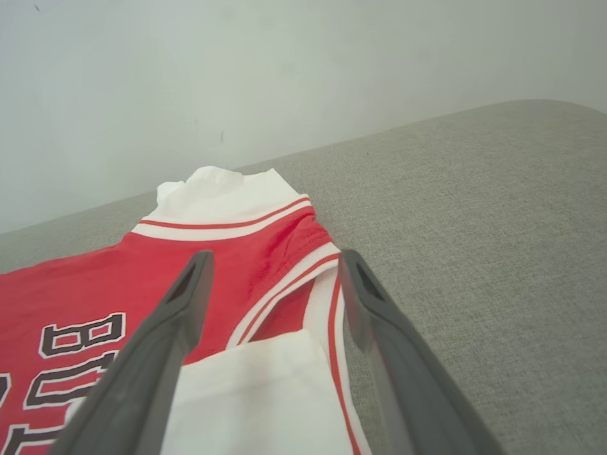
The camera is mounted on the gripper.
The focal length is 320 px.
How far into the scene is the spot at pixel (4, 51), counting from the camera? Roughly is fine. Spell it out.

Forty-one centimetres.

What is the depth separation between the spot at pixel (584, 111) and the spot at pixel (219, 37), the farther of the two? Roughly is fine. Spell it out.

Eleven centimetres.

depth from camera for the spot at pixel (36, 350)
Roughly is fine. Spell it out.

Nineteen centimetres.

Can you tell me which is farther away, the spot at pixel (517, 158) or the spot at pixel (23, 82)?

The spot at pixel (23, 82).

the depth at the spot at pixel (146, 122)? Roughly is fine. Spell it out.

Forty-eight centimetres.

